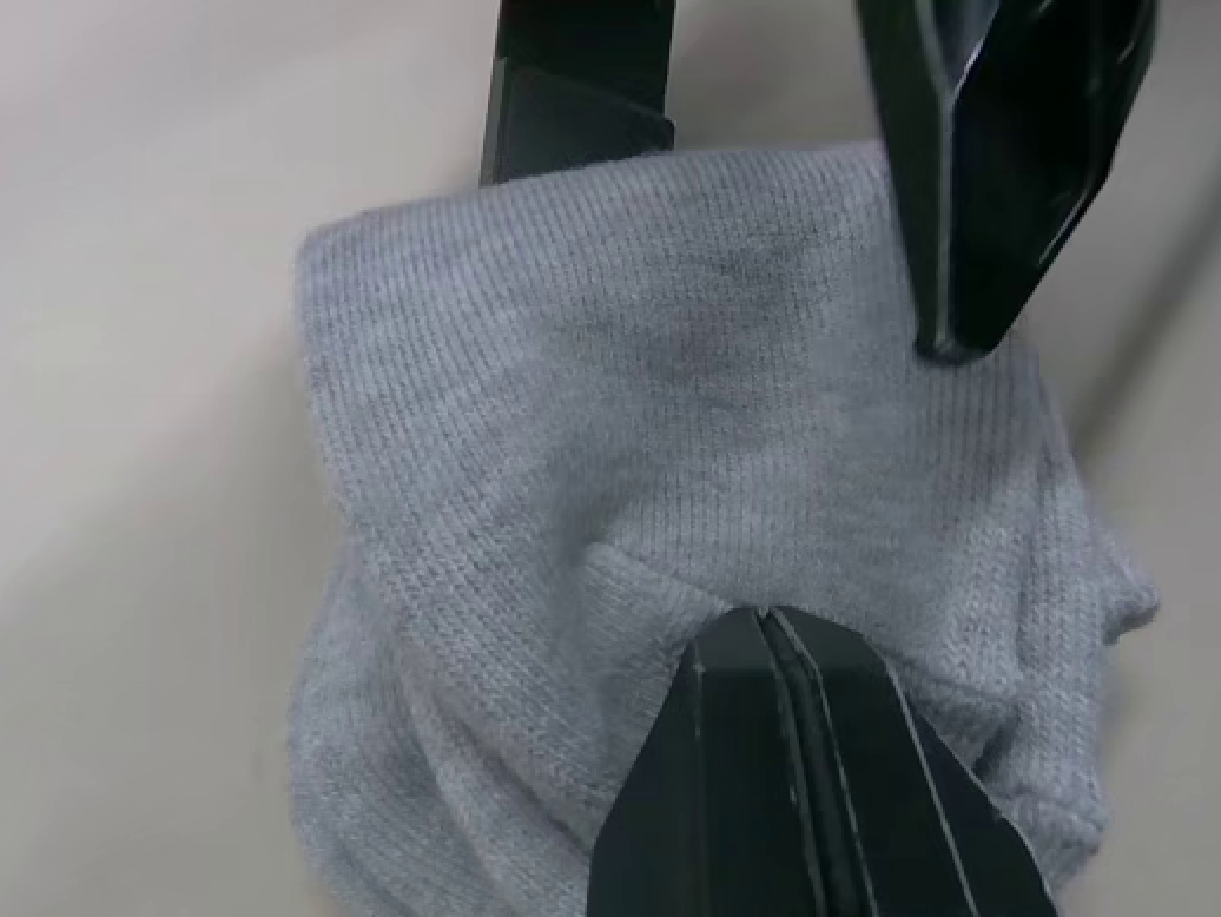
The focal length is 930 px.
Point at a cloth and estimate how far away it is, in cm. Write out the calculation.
Pixel: (628, 401)
Opposite edges: (306, 647), (1080, 487)
Size in the image = sqrt((1080 - 306)^2 + (647 - 487)^2) = 790 px
Actual size ≈ 8.6 cm
Distance = focal length * actual size / size in the image = 930 * 8.6 / 790 = 10.1 cm
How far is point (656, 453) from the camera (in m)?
0.106
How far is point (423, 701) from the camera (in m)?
0.089
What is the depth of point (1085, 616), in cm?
9.5
